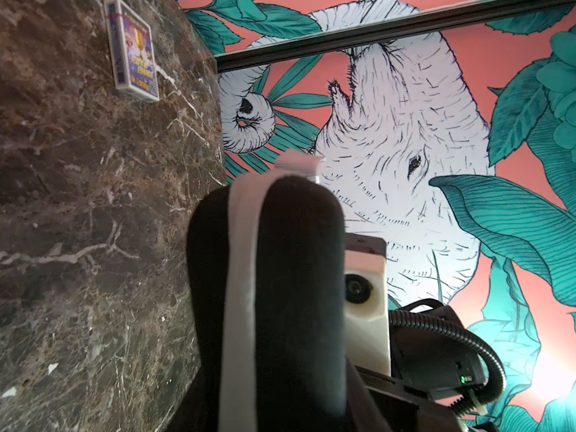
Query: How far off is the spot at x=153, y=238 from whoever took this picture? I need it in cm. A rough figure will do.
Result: 33 centimeters.
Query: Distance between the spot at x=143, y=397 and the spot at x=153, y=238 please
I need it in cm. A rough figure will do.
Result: Looks like 17 centimeters.
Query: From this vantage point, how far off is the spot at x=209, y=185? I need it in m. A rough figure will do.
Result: It's 0.54 meters away.
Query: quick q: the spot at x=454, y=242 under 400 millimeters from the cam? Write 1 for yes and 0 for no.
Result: 0
